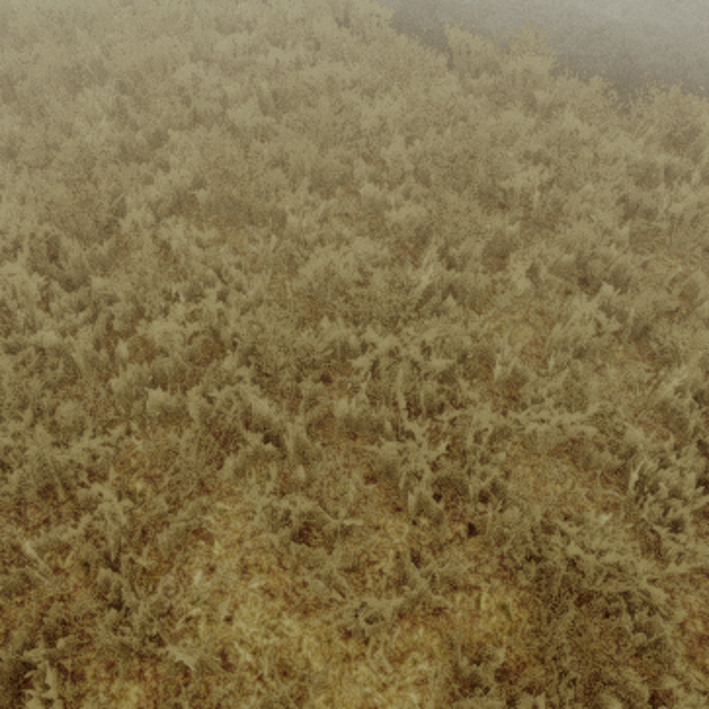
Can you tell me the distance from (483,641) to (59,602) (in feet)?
8.05

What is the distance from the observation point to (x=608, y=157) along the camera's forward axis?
239 inches

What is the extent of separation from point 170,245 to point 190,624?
9.77 feet

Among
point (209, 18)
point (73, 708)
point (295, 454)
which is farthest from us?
point (209, 18)

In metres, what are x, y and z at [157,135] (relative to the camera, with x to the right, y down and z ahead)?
(-2.11, -2.34, 6.26)

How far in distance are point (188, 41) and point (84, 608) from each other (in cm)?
646

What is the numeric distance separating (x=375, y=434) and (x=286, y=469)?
0.67 metres

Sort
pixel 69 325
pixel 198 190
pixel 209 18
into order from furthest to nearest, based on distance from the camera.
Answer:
pixel 209 18 → pixel 198 190 → pixel 69 325

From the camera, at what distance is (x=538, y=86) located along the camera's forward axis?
23.1ft

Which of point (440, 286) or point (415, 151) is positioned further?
point (415, 151)

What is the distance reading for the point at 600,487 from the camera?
426 cm

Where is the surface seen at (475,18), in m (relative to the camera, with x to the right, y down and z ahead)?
(1.68, -4.72, 8.45)

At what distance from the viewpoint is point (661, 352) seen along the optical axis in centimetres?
506

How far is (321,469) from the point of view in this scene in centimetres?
431

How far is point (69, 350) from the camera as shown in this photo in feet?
13.9

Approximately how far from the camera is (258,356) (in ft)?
14.9

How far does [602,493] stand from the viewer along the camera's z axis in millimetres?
4398

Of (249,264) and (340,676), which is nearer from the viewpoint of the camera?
(340,676)

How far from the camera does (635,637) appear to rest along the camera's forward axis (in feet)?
11.8

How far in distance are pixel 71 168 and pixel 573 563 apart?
17.3 ft

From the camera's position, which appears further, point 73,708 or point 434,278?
point 434,278

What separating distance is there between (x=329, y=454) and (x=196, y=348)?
1241mm

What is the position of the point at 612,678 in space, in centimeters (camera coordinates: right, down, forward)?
(135, 169, 372)
